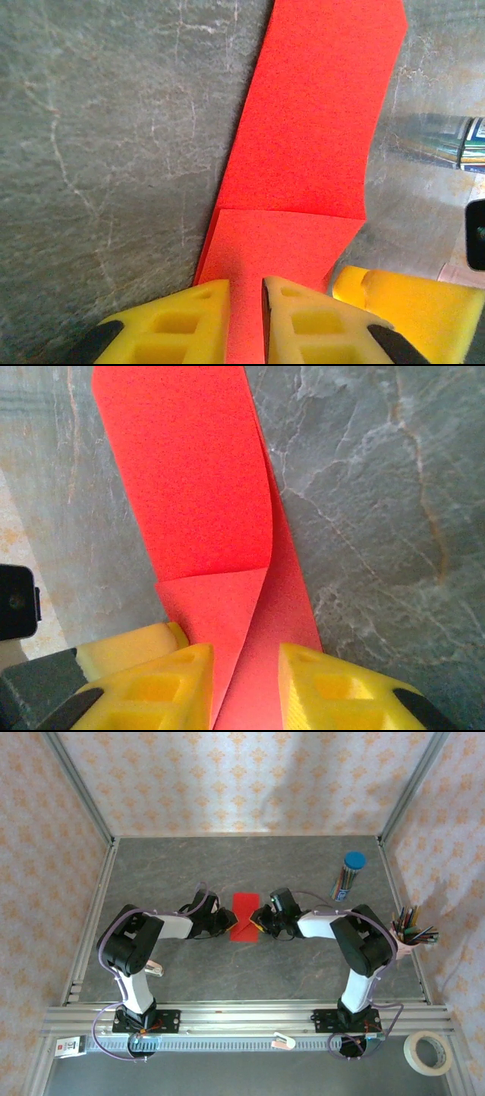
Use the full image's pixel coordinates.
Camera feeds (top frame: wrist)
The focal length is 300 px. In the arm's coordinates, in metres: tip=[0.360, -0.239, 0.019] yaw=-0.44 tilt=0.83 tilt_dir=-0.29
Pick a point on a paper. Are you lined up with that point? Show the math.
Paper: at (311, 137)
Going straight down, the gripper lands at: (231, 286)
Error right in the picture ≈ 0.043 m
Error up in the picture ≈ 0.043 m
Picture right, in the arm's axes = (cos(yaw), sin(yaw)) = (cos(-0.44), sin(-0.44)) = (0.905, -0.426)
Picture up, in the arm's axes = (-sin(yaw), cos(yaw)) = (0.426, 0.905)
Move = error right × picture right + error up × picture up = 0.043 × (0.905, -0.426) + 0.043 × (0.426, 0.905) = (0.057, 0.021) m
New position = tip + move = (0.360, -0.239) + (0.057, 0.021) = (0.417, -0.218) m
Length of the move = √(0.057² + 0.021²) = 0.061 m
Lined up (within 0.02 m)? 0.061 ≥ 0.02, so no
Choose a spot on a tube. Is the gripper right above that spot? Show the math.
Tube: at (475, 144)
Going straight down, the gripper lands at: (231, 286)
Error right in the picture ≈ 0.377 m
Error up in the picture ≈ -0.015 m (measured in the arm's xy plane; from this camera angle, the point appears above the landing spot)
Picture right, in the arm's axes = (cos(yaw), sin(yaw)) = (cos(-0.44), sin(-0.44)) = (0.905, -0.426)
Picture up, in the arm's axes = (-sin(yaw), cos(yaw)) = (0.426, 0.905)
Move = error right × picture right + error up × picture up = 0.377 × (0.905, -0.426) + (-0.015) × (0.426, 0.905) = (0.335, -0.174) m
New position = tip + move = (0.360, -0.239) + (0.335, -0.174) = (0.695, -0.413) m
Length of the move = √(0.335² + (-0.174)²) = 0.377 m
Lined up (within 0.02 m)? 0.377 ≥ 0.02, so no
